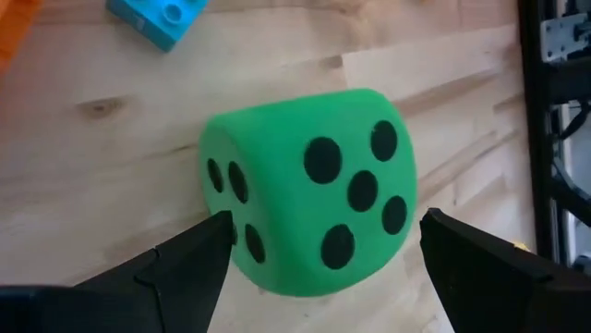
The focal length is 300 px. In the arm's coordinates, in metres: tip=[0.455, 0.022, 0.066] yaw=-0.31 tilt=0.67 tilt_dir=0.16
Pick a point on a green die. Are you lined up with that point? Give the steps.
Green die: pixel (307, 158)
Where the gripper would land if lowered vertically: (325, 221)
Offset right in the image ≈ -0.010 m
Offset up in the image ≈ 0.023 m
Image right, in the arm's axes = (cos(yaw), sin(yaw)) = (cos(-0.31), sin(-0.31)) = (0.952, -0.305)
Image up, in the arm's axes = (-sin(yaw), cos(yaw)) = (0.305, 0.952)
Move = offset right × image right + offset up × image up = -0.010 × (0.952, -0.305) + 0.023 × (0.305, 0.952) = (-0.003, 0.025) m
New position = tip + move = (0.455, 0.022) + (-0.003, 0.025) = (0.452, 0.047) m
Distance to move = √((-0.003)² + 0.025²) = 0.025 m
Lined up (within 0.02 m)? 0.025 ≥ 0.02, so no
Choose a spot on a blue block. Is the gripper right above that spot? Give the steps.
Blue block: pixel (161, 18)
Where the gripper would land if lowered vertically: (325, 221)
Offset right in the image ≈ -0.043 m
Offset up in the image ≈ 0.083 m
Image right, in the arm's axes = (cos(yaw), sin(yaw)) = (cos(-0.31), sin(-0.31)) = (0.952, -0.305)
Image up, in the arm's axes = (-sin(yaw), cos(yaw)) = (0.305, 0.952)
Move = offset right × image right + offset up × image up = -0.043 × (0.952, -0.305) + 0.083 × (0.305, 0.952) = (-0.016, 0.092) m
New position = tip + move = (0.455, 0.022) + (-0.016, 0.092) = (0.439, 0.114) m
Distance to move = √((-0.016)² + 0.092²) = 0.093 m
Lined up (within 0.02 m)? 0.093 ≥ 0.02, so no
